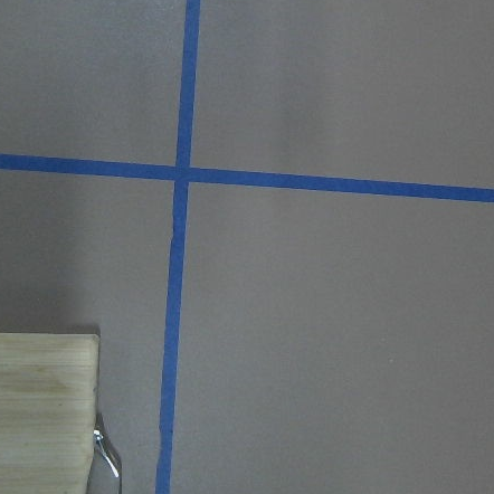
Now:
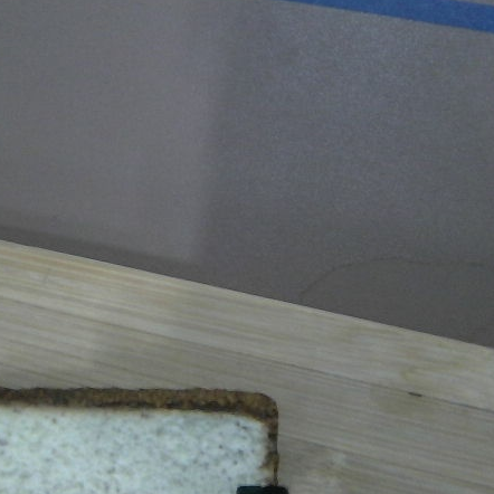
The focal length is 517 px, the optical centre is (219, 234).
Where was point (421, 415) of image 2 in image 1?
out of view
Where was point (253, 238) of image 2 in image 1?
out of view
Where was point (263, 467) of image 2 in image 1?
out of view
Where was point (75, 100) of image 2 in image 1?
out of view
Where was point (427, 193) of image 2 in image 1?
out of view
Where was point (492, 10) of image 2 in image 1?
out of view
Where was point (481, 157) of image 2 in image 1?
out of view
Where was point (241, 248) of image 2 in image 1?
out of view
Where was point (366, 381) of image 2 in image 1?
out of view
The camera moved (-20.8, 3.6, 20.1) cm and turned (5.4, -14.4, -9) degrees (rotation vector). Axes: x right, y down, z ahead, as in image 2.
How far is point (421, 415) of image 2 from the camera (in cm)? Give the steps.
Match in image 1: out of view, so can't triangulate
Estimated depth ≈ 16.6 cm
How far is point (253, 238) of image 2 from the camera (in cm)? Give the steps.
Match in image 1: out of view, so can't triangulate
Estimated depth ≈ 19.6 cm
